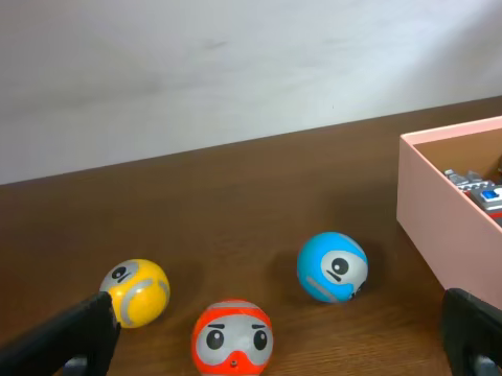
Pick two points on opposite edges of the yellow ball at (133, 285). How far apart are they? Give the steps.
Physical span ≈ 5.4 cm
Opposite edges: (121, 264), (154, 318)
Span in pixels = √((154 - 121)² + (318 - 264)²) = 63 px
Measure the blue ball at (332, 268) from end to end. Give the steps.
Physical span ≈ 5.5 cm
Opposite edges: (307, 242), (356, 292)
Span in pixels = √((356 - 307)² + (292 - 242)²) = 70 px
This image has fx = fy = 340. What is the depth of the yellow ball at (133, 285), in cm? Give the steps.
Depth = focal length · physical span / span in pixels = 340 · 5.4 / 63 = 29.1 cm
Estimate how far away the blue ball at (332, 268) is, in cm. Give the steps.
Depth = focal length · physical span / span in pixels = 340 · 5.5 / 70 = 26.7 cm
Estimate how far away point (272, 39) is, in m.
0.535
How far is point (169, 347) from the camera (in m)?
0.282
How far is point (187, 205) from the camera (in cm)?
46.5
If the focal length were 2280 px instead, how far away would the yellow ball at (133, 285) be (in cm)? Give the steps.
Depth = focal length · physical span / span in pixels = 2280 · 5.4 / 63 = 195.4 cm
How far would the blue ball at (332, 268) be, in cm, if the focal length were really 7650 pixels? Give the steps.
Depth = focal length · physical span / span in pixels = 7650 · 5.5 / 70 = 601.1 cm
